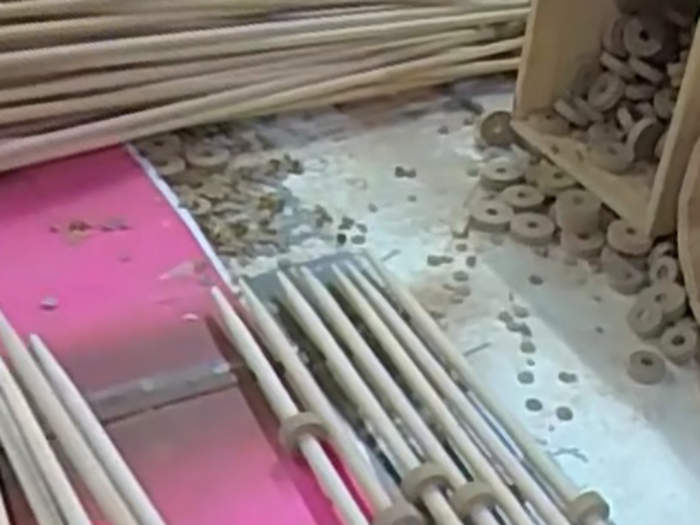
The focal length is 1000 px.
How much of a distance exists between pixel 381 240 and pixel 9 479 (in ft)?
1.047

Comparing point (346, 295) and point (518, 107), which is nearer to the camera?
point (346, 295)

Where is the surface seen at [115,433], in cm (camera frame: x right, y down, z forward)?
(-13.2, 9.9, 59.7)

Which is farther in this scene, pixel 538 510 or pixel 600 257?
pixel 600 257

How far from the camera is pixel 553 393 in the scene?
2.026ft

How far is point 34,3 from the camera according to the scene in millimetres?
824

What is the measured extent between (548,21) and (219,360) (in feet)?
1.224

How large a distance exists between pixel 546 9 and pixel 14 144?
1.355 ft

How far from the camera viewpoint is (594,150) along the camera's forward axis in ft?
2.656

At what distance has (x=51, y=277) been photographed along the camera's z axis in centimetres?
72.1

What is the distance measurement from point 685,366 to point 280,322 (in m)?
0.271

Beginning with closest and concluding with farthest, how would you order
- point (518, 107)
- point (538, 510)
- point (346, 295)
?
1. point (538, 510)
2. point (346, 295)
3. point (518, 107)

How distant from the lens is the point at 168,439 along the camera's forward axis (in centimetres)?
59.1

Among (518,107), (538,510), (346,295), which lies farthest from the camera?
(518,107)

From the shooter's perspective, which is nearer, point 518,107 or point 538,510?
point 538,510

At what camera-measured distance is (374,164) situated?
2.792ft

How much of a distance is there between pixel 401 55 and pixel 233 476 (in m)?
0.493

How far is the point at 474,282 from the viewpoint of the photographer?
718 millimetres

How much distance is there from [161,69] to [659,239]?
41.8 cm

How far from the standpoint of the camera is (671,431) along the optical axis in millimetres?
587

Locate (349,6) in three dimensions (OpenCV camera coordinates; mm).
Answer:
(3, -234, 948)

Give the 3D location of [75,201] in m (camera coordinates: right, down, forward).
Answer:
(-0.199, -0.044, 0.790)

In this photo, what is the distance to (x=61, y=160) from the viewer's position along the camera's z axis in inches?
32.09
